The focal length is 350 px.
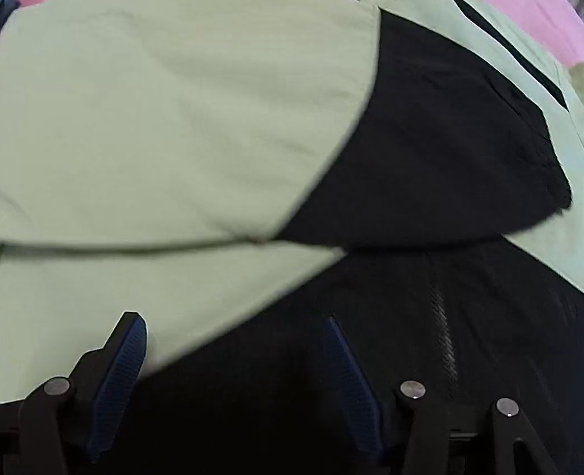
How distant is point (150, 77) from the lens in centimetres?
18.5

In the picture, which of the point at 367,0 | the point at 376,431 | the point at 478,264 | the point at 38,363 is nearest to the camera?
the point at 376,431

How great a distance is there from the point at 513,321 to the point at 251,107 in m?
0.209

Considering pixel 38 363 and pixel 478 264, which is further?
pixel 478 264

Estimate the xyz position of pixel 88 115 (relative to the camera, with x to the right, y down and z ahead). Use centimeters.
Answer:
(-11.8, -7.3, 17.2)

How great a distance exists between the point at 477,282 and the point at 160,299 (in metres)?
0.178

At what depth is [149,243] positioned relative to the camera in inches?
6.38

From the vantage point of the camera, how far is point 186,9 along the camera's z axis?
0.202 m

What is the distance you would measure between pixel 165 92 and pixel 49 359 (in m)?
0.166

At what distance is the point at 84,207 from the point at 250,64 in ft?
0.421

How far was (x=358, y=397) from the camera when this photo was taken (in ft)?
0.282

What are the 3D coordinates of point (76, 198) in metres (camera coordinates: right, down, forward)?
(-0.114, -0.021, 0.159)

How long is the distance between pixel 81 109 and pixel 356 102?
0.558 ft

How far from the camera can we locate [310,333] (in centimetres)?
16.6

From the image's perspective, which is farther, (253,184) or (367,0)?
(367,0)

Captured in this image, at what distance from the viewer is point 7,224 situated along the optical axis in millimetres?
147

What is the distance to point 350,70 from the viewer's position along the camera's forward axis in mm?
208

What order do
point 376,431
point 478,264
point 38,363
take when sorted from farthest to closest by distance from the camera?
point 478,264, point 38,363, point 376,431

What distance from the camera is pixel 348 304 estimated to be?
0.565 ft

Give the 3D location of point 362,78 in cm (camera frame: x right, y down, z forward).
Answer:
(4.9, -10.2, 20.9)

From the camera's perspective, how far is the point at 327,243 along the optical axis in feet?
0.577

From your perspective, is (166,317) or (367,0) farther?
(367,0)

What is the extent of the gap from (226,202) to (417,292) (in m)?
0.113
